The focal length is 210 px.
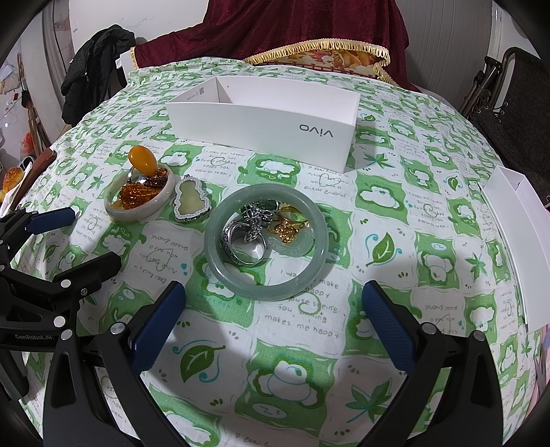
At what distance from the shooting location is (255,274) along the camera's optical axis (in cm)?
11.7

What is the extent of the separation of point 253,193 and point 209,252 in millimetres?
46

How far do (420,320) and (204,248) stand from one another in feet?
0.448

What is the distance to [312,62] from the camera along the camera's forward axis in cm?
38.9

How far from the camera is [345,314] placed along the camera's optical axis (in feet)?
0.332

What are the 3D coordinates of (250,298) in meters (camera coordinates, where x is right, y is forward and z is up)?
(-0.012, 0.106, -0.038)

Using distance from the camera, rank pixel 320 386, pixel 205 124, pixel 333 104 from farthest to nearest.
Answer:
pixel 333 104 → pixel 205 124 → pixel 320 386

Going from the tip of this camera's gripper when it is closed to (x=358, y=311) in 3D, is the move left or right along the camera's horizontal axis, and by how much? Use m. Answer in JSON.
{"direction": "right", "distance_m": 0.045}

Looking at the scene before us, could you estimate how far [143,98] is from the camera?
0.319m

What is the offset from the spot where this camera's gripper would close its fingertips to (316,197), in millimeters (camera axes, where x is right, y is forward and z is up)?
(30, 22, 57)

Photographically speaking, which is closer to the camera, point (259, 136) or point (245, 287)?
point (245, 287)

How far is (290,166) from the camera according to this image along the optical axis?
0.560ft

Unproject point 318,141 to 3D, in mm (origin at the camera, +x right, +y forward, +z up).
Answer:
(34, 152, 65)

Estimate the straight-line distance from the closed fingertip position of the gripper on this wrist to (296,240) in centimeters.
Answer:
3.0

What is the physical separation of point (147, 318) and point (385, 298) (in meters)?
0.106

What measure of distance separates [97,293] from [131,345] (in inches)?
3.28

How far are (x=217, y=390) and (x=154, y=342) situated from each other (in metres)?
0.040

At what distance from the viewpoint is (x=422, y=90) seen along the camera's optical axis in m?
0.440

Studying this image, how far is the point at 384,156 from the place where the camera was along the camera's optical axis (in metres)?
0.181

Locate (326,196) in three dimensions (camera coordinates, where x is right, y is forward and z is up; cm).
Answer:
(3.9, 15.1, 2.1)

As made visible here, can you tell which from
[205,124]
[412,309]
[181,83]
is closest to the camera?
[412,309]

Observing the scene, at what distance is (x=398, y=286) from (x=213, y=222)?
4.69 inches

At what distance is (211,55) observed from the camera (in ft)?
1.262

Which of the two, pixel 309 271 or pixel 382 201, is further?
pixel 382 201

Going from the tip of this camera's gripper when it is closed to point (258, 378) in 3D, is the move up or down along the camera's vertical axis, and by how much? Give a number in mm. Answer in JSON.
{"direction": "down", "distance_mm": 37}

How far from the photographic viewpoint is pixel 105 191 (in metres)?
0.161

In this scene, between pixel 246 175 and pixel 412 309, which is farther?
pixel 246 175
